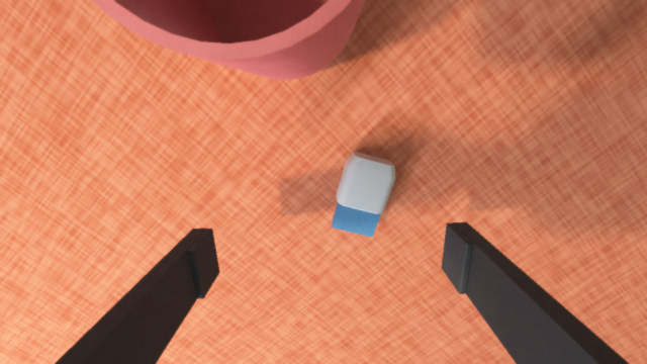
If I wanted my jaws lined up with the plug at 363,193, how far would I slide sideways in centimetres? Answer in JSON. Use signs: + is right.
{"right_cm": 1.7}
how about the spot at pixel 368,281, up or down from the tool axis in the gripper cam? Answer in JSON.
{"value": "down"}
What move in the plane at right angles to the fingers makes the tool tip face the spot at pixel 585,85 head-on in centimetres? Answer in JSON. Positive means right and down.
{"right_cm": 12.7, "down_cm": -6.4}
